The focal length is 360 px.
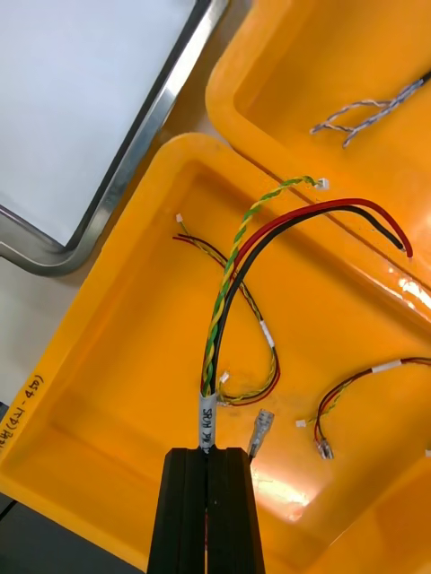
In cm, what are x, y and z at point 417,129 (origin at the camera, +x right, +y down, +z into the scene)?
(14.8, -11.1, 24.6)

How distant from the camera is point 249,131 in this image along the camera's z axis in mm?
196

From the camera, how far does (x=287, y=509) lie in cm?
33.9

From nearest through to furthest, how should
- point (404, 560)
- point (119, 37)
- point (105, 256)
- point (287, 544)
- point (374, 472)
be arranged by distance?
point (105, 256)
point (119, 37)
point (404, 560)
point (374, 472)
point (287, 544)

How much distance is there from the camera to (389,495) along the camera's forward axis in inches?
12.76

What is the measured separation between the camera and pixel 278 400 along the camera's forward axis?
0.31m

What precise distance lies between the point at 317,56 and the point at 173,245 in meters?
0.17

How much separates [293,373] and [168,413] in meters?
0.12

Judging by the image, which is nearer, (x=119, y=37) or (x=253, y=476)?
(x=119, y=37)

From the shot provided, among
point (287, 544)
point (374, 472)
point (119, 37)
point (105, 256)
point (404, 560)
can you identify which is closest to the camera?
point (105, 256)

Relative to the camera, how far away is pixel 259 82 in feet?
0.79

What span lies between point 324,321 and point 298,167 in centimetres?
13.7

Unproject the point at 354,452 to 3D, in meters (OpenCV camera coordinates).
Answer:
(0.132, 0.150, 0.318)

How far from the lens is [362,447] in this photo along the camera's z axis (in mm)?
316

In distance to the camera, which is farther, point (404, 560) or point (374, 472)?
point (374, 472)

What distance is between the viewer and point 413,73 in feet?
0.78

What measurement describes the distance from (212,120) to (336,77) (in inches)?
4.38

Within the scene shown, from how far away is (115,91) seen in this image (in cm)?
25.3

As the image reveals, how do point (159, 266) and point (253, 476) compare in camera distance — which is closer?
point (159, 266)

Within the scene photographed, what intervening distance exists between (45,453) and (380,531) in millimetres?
304

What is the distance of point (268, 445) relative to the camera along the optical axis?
0.32m

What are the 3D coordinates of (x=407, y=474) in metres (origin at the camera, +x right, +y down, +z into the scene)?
(0.181, 0.171, 0.318)

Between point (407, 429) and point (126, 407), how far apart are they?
0.25 m
